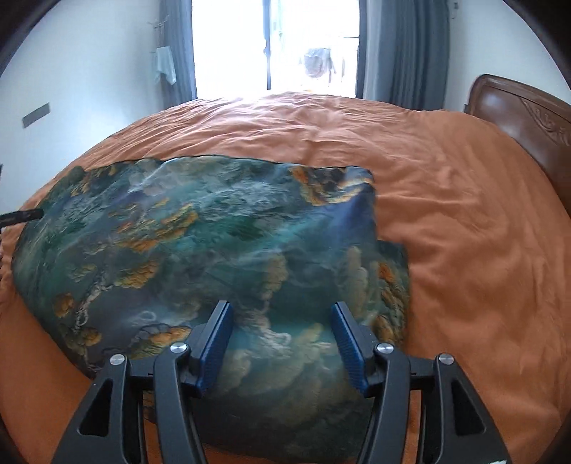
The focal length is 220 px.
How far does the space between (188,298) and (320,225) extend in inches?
3.93

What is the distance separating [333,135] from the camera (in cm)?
40.7

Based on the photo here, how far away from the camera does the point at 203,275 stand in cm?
12.7

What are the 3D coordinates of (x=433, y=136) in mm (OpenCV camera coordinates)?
(501, -352, 517)

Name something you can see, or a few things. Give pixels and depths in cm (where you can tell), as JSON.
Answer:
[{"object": "garment", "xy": [200, 232], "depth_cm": 15.3}, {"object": "bedspread", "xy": [464, 214]}, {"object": "pale towel", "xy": [166, 68]}]

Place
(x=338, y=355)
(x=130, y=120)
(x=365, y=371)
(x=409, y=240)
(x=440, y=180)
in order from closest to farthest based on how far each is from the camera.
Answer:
(x=365, y=371), (x=338, y=355), (x=409, y=240), (x=440, y=180), (x=130, y=120)

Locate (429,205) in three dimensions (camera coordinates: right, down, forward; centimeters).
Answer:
(19.8, -5.0, 23.7)

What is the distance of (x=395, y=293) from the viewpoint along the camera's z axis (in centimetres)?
12.5

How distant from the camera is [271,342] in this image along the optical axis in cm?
9.9

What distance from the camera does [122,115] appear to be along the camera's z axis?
1.395 meters

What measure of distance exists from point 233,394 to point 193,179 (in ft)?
0.664

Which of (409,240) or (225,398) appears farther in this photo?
(409,240)

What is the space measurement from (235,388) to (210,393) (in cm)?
1.3

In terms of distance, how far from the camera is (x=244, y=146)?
368 millimetres

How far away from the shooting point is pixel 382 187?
0.912ft

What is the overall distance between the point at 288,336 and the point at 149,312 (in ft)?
0.267

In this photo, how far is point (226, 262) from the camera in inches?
5.20

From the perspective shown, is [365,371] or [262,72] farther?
[262,72]
